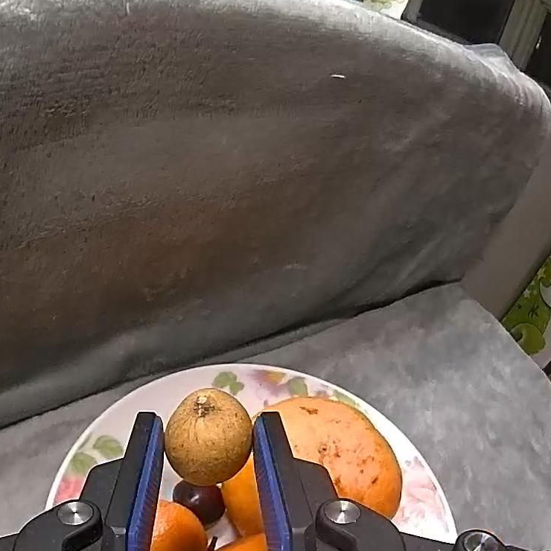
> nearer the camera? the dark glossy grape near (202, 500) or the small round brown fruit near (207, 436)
the small round brown fruit
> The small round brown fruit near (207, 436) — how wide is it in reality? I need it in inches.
1.1 in
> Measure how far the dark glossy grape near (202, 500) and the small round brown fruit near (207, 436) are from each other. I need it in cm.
7.0 cm
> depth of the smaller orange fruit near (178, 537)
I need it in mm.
149 mm
